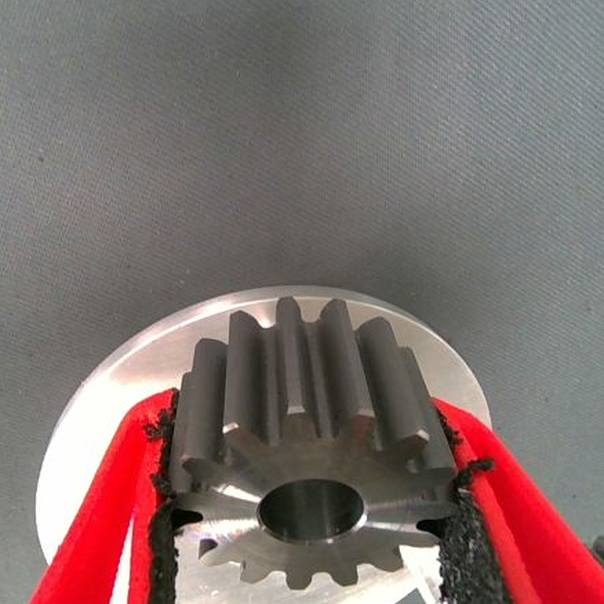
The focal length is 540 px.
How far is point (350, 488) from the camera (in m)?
0.08
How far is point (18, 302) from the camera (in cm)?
12.5
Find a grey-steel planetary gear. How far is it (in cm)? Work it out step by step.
Location: (312, 461)
Endpoints: (171, 483), (433, 408)
Apparent size = √((433 − 171)² + (483 − 408)²) = 273 px
Real size ≈ 3.9 cm
Depth = focal length × real size ÷ apparent size = 540 × 3.9 ÷ 273 = 7.7 cm
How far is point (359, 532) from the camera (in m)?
0.08
